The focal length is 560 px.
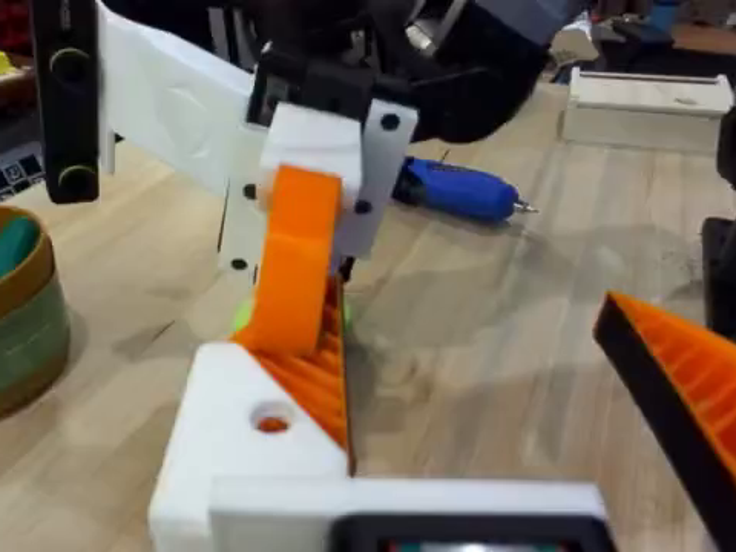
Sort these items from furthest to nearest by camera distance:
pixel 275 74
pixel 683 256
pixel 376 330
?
pixel 683 256
pixel 376 330
pixel 275 74

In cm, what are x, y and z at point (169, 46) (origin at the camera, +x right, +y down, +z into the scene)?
(-9.0, -10.4, 25.1)

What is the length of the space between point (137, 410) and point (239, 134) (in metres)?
0.229

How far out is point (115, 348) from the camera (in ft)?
1.363

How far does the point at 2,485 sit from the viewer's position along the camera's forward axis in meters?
0.321

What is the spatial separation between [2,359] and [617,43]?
169.3 centimetres

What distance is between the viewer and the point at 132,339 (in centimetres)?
42.5

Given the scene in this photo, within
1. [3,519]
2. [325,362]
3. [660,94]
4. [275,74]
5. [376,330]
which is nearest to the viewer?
[325,362]

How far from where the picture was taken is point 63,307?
0.391 metres

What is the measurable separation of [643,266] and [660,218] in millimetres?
94

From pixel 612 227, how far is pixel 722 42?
1.465 m

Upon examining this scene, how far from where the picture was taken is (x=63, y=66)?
0.886 ft

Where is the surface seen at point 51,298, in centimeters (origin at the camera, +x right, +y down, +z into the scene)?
(-21.3, 1.5, 36.6)

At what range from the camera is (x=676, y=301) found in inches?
18.11

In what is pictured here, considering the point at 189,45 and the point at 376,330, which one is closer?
the point at 189,45

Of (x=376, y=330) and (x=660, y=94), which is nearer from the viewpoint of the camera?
(x=376, y=330)

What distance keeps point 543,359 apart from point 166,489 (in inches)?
12.76

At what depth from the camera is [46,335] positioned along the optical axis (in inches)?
14.44

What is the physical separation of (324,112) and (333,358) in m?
0.102

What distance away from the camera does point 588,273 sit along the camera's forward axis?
492 millimetres

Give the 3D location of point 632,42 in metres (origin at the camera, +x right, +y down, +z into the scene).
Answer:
(0.714, -0.632, 1.553)

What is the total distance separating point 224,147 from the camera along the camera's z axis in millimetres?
253

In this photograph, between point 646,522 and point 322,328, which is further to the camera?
point 646,522
